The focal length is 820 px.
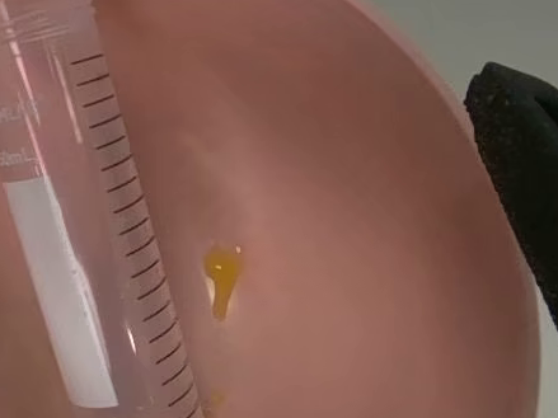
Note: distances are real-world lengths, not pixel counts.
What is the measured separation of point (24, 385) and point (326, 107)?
0.098m

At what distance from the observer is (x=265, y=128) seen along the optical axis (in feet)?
0.677

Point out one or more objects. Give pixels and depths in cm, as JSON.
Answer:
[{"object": "orange drop", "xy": [225, 272], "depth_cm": 21.8}, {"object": "pink bowl", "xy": [393, 83], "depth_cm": 17.8}]

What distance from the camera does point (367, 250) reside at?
0.640 ft

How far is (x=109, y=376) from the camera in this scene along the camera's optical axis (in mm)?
172

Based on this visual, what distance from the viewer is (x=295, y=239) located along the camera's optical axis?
213mm

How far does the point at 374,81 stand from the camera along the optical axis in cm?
18.1

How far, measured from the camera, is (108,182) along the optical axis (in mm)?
169

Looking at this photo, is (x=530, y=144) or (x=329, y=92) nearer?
(x=530, y=144)

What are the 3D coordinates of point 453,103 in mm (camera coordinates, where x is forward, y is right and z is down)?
(172, 33, -21)

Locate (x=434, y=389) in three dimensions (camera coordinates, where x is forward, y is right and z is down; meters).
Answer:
(0.173, 0.028, 0.034)

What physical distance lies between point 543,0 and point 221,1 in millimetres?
144

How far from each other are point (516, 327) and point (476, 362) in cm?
1.0

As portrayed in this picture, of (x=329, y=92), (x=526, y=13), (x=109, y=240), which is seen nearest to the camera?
(x=109, y=240)

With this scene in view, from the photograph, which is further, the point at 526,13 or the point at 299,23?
the point at 526,13

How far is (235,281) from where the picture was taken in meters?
0.218

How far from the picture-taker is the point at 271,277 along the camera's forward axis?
0.216m
